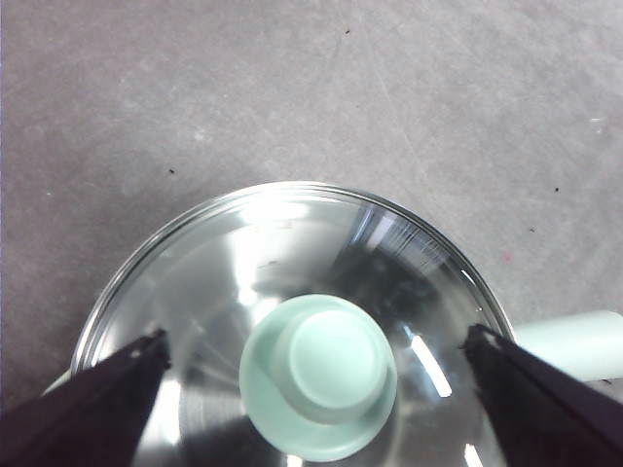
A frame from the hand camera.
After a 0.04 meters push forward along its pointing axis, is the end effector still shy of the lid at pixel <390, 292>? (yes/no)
Yes.

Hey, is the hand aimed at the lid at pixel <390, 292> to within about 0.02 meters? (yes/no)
No.

